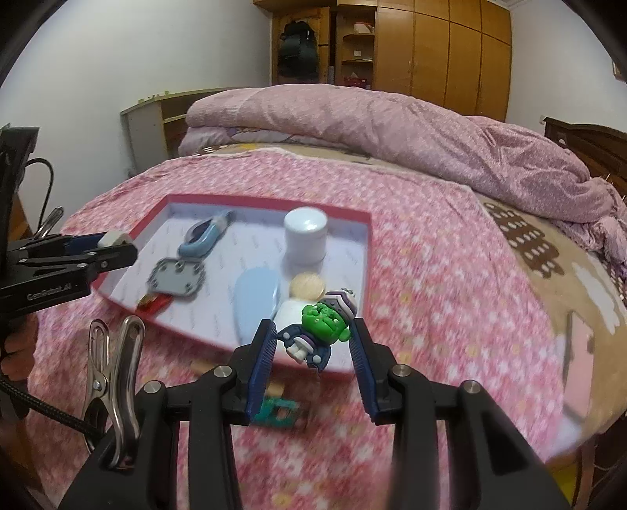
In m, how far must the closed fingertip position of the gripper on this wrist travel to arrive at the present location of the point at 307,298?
0.073

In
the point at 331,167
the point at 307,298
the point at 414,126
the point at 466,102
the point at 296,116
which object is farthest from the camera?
the point at 466,102

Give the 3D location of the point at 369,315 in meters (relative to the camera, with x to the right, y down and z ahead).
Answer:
(0.048, 0.045, 0.204)

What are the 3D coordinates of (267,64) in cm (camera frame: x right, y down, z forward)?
(-65.2, -275.8, 244.0)

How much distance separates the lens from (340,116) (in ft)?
1.999

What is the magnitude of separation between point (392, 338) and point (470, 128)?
26.51 inches

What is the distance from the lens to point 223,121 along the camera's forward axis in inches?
27.73

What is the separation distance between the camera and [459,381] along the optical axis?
0.151 metres

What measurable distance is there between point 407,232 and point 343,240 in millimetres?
81

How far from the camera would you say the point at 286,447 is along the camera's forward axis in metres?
0.135

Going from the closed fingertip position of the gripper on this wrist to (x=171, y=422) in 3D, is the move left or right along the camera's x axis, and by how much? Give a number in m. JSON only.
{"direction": "left", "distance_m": 0.048}

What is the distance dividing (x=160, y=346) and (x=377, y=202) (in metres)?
0.341

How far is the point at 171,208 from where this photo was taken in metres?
0.300

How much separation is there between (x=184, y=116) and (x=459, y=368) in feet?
5.705

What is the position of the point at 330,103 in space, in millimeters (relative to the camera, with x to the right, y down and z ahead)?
(49, -493, 625)

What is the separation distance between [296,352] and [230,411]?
0.165 ft

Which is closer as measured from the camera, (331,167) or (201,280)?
(201,280)

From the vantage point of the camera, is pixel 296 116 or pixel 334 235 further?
pixel 296 116

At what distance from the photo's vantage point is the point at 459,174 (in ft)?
1.663

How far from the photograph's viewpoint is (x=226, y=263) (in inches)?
9.56

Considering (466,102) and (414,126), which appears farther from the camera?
(466,102)

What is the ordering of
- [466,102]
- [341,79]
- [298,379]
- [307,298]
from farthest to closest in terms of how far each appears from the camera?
[341,79], [466,102], [307,298], [298,379]

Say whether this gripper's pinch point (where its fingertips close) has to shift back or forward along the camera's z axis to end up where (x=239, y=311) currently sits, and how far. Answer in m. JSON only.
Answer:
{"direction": "forward", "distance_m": 0.064}

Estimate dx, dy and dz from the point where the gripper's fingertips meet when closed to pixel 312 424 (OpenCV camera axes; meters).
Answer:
(-0.002, 0.079, 0.017)

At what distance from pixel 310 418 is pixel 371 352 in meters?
0.104

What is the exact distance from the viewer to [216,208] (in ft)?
0.952

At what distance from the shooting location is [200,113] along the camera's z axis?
716 mm
